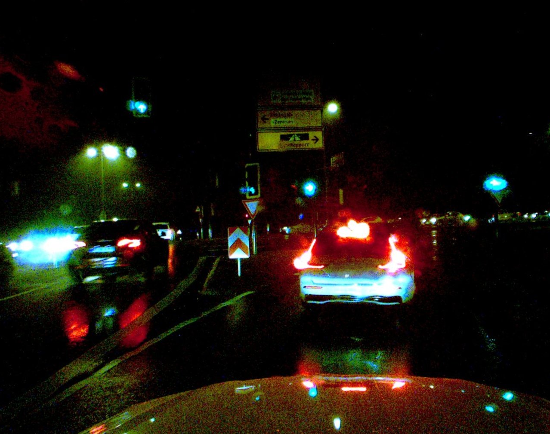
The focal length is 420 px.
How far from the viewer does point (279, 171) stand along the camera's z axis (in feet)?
203

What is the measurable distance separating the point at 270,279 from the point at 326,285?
431 centimetres

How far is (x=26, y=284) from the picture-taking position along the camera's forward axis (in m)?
11.5

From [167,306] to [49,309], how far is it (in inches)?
80.4

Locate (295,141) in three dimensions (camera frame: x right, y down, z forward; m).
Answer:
(0.87, -2.79, 15.64)

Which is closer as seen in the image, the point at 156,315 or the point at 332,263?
the point at 332,263

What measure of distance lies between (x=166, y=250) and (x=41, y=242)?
371cm

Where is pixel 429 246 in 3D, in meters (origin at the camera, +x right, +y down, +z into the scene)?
(6.73, 1.28, 17.33)

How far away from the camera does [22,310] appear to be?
8124 mm

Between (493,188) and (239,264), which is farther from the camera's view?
(493,188)

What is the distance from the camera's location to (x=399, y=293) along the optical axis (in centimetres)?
580

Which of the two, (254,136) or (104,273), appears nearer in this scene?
(104,273)

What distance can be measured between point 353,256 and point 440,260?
316 inches

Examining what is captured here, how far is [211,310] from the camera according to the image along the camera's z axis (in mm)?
7142

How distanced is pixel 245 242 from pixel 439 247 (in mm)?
10138

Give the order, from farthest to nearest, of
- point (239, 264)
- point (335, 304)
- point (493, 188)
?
1. point (493, 188)
2. point (239, 264)
3. point (335, 304)

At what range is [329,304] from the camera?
5.97 m

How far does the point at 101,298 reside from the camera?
345 inches

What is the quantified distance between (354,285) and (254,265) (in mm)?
6927

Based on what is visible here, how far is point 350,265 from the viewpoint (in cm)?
598

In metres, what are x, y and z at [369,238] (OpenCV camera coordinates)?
(1.35, 0.30, 5.78)

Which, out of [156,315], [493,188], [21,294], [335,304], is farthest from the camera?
[493,188]

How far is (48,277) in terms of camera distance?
9943 mm
